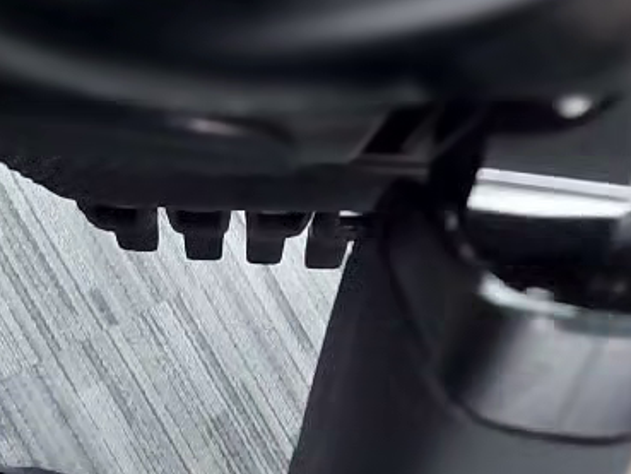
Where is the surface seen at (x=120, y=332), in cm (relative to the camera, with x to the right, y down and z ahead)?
(-22.9, 11.1, 57.1)

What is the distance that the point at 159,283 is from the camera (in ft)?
2.020

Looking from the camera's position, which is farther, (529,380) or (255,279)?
(255,279)

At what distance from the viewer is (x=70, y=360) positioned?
0.533m

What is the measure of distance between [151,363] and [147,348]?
19 mm

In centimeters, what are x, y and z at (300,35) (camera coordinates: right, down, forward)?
(-0.1, -1.5, 4.3)

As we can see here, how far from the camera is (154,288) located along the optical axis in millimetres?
610

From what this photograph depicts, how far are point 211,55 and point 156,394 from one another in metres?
0.588

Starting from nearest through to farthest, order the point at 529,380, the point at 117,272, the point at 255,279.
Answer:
the point at 529,380
the point at 117,272
the point at 255,279

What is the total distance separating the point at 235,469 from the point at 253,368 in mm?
128

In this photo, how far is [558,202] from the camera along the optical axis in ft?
0.161

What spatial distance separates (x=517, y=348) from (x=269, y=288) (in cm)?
65.7

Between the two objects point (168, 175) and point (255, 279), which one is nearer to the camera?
point (168, 175)

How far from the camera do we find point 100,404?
0.532 metres

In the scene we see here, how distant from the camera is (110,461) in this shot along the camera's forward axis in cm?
51.7

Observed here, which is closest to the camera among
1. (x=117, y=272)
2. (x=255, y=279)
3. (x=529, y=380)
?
(x=529, y=380)

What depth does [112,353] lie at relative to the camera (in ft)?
1.832

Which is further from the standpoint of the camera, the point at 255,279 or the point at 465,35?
the point at 255,279

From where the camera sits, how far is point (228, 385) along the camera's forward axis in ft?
2.014

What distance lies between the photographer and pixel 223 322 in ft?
2.099

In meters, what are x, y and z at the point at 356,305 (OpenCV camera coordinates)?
(0.004, 0.007, 0.055)

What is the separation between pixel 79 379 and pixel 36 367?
47 mm

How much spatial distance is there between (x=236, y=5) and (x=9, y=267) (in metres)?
0.599
